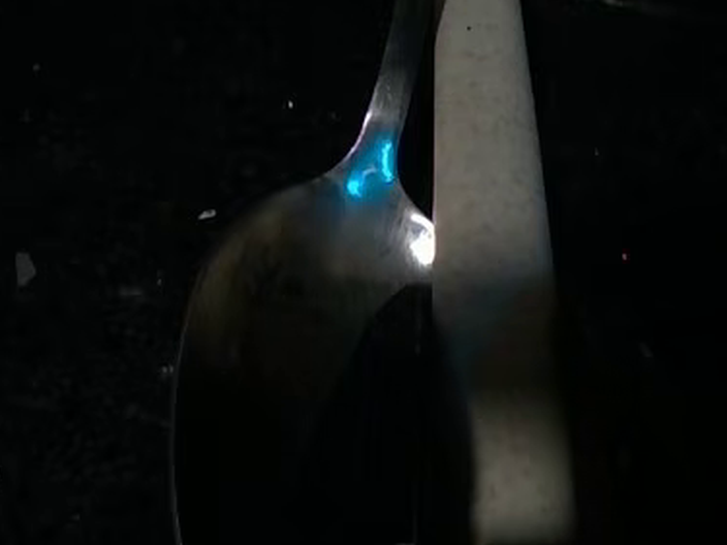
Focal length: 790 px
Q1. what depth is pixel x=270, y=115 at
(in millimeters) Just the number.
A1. 140

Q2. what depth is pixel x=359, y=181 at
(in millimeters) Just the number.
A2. 120

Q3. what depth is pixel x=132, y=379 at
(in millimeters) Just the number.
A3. 132

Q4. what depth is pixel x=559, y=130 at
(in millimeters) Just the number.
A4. 149

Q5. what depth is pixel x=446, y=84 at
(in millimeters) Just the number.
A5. 115

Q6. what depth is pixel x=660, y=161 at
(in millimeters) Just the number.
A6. 143

